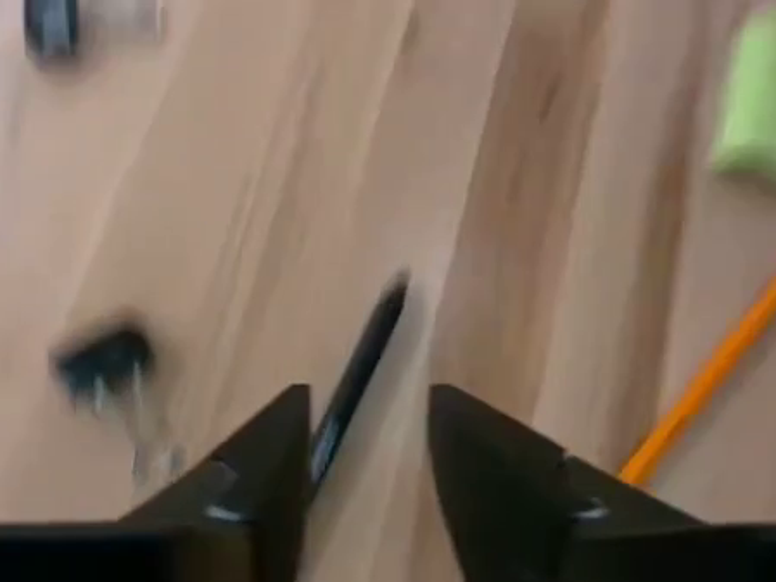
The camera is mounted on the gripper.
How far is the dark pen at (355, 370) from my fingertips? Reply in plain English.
The fingertips are 95 millimeters from the dark pen at (355, 370).

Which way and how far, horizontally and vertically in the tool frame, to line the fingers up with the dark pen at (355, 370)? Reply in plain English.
The sideways and vertical offset from the gripper's axis to the dark pen at (355, 370) is 1 millimeter left and 33 millimeters down.

